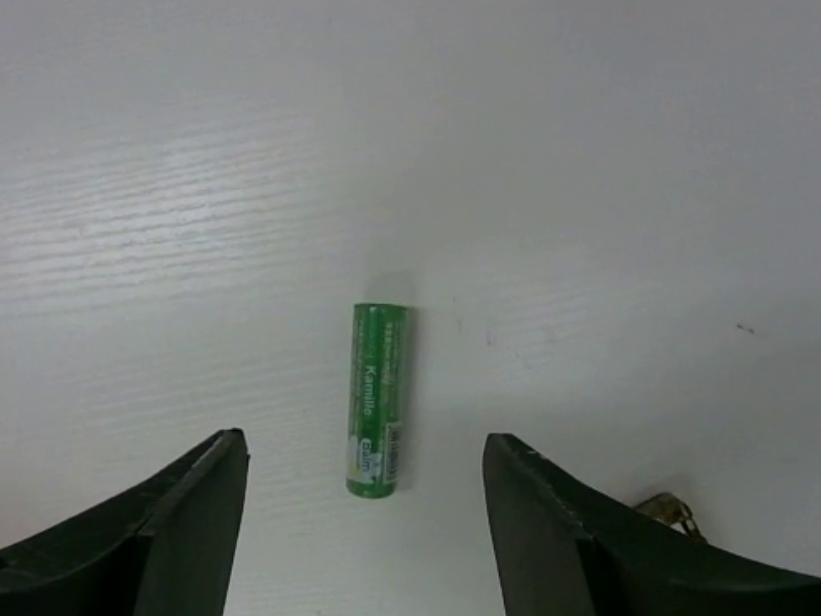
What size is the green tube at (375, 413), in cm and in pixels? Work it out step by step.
Real size ~ 6.7 cm
Opposite edges: (370, 497), (382, 305)
Size in pixels = sqrt((382 - 370)**2 + (497 - 305)**2) = 192 px
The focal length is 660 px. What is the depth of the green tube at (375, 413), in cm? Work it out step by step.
Depth = focal length * real size / size in pixels = 660 * 6.7 / 192 = 23.0 cm
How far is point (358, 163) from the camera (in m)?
0.236
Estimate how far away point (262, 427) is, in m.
0.249
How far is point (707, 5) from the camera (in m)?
0.219
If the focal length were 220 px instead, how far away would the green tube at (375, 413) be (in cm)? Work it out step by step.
Depth = focal length * real size / size in pixels = 220 * 6.7 / 192 = 7.7 cm
